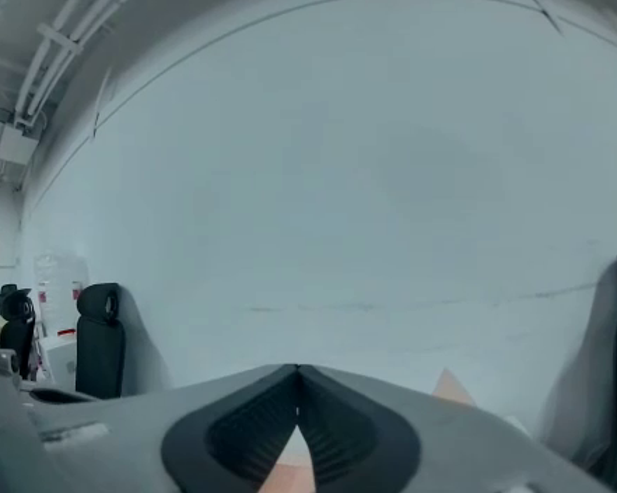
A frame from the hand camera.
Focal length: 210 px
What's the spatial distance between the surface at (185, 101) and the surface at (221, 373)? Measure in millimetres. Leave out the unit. 1019
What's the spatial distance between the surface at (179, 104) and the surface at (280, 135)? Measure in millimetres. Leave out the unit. 540
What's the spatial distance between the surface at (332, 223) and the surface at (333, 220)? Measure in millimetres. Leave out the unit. 8
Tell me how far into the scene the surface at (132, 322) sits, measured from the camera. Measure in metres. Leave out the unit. 0.688
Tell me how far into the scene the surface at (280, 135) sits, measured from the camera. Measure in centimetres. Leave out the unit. 56.1
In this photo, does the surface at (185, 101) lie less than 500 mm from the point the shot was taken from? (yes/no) No
